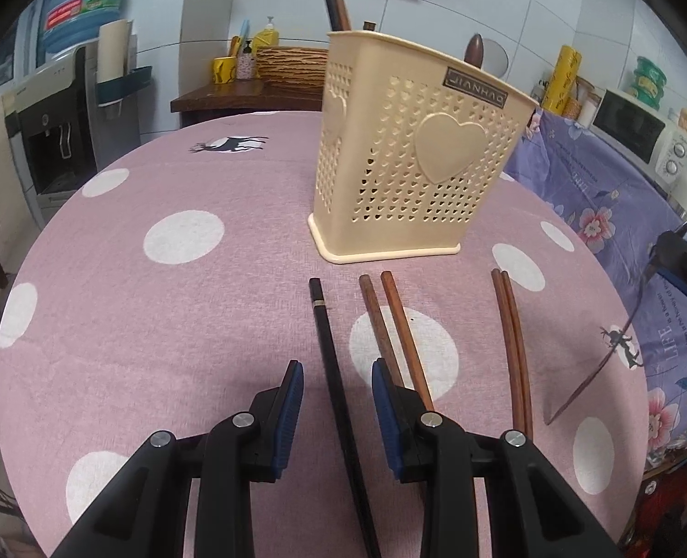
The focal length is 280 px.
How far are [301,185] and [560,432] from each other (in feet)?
1.038

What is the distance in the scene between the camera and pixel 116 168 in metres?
0.266

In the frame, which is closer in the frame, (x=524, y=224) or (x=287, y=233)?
(x=287, y=233)

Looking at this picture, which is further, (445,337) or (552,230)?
(552,230)

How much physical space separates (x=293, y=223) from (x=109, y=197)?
0.721ft

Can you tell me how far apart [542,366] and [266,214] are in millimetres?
260

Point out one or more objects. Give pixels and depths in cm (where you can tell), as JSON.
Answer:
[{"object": "water dispenser", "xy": [55, 125]}, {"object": "holder", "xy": [410, 171], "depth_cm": 16.2}, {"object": "black chopstick", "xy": [328, 336], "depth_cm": 15.9}]

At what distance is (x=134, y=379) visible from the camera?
116 millimetres

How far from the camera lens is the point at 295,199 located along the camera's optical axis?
25.6 centimetres

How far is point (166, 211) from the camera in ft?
0.709

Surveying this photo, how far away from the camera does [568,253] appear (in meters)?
0.314

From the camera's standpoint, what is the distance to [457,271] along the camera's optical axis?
226mm

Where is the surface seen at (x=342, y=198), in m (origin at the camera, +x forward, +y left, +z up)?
(0.168, 0.000, 0.049)

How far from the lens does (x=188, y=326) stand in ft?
0.483

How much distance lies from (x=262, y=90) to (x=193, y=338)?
78.8cm

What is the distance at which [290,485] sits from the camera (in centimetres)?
10.2

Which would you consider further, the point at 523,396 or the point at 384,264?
the point at 384,264

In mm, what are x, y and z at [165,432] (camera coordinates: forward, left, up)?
(62, 53, -45)
